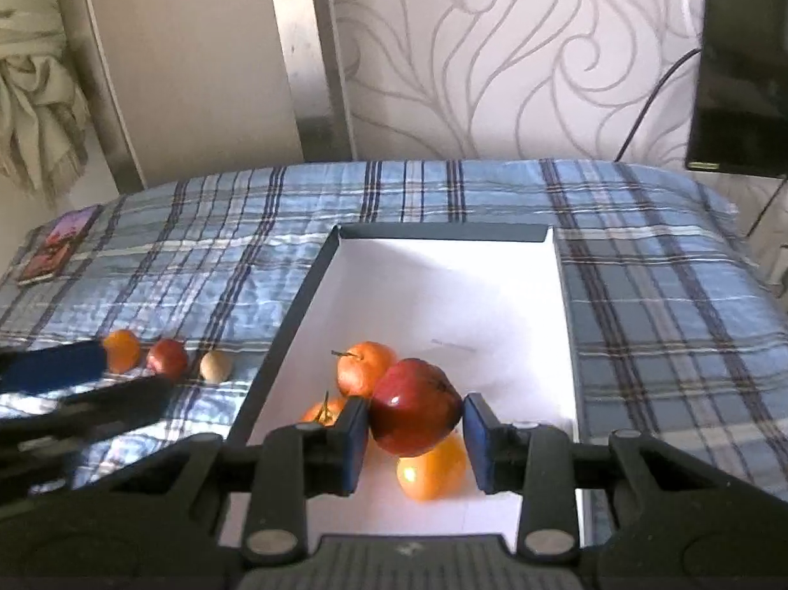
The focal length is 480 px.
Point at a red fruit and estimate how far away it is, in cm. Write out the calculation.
Location: (416, 406)
Edge pixels: (385, 372), (435, 444)
Apparent span = sqrt((435 - 385)^2 + (444 - 372)^2) = 88 px
True span ≈ 2.7 cm
Depth = focal length * true span / apparent span = 480 * 2.7 / 88 = 14.7 cm
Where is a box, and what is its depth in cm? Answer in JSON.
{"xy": [473, 300], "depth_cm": 34.0}
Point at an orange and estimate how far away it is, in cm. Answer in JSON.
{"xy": [123, 349], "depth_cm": 31.1}
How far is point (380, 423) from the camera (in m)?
0.137
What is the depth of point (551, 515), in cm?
6.2
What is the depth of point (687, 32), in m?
0.477
